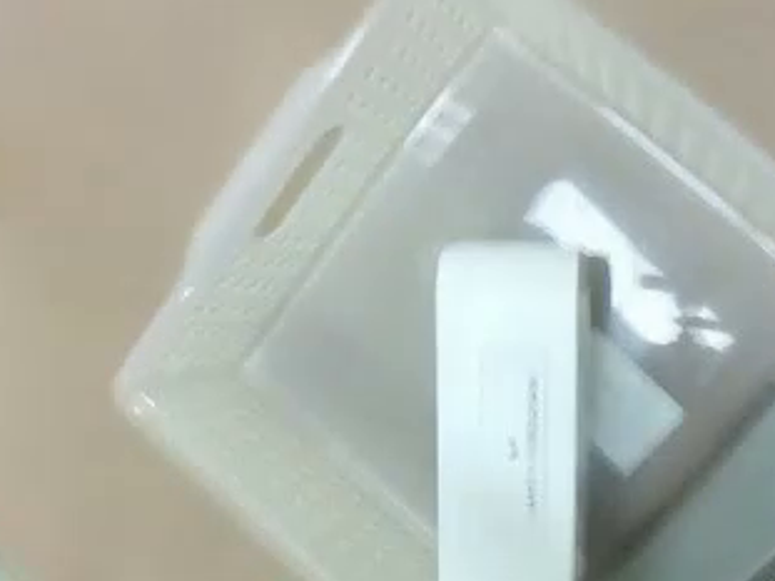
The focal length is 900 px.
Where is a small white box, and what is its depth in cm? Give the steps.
Position in the image: (512, 297)
Edges: (439, 436), (584, 436)
Span in the image = 584 - 439 = 145 px
Actual span ≈ 4.9 cm
Distance from the camera = focal length · actual span / span in the image = 900 · 4.9 / 145 = 30.4 cm
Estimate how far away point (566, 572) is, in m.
0.31
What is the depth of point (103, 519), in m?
0.44
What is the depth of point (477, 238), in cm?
37.1
